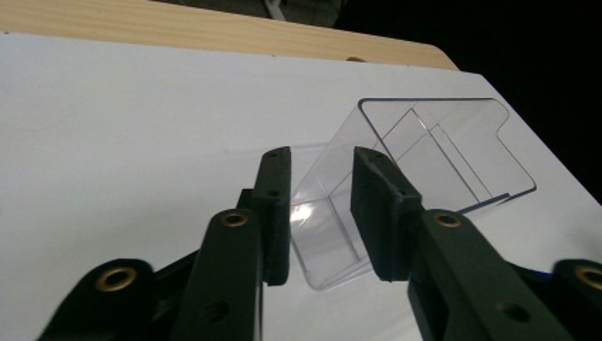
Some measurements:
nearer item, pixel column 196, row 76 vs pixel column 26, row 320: pixel column 26, row 320
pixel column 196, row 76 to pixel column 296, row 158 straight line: 10.4 cm
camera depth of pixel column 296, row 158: 24.0 cm
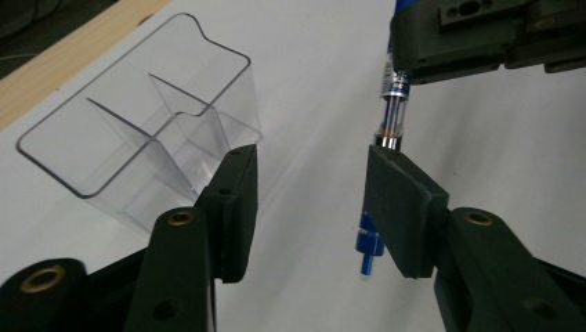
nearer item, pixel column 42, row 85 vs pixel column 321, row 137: pixel column 321, row 137
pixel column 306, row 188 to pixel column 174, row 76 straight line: 13.3 cm
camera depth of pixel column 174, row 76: 22.2 cm
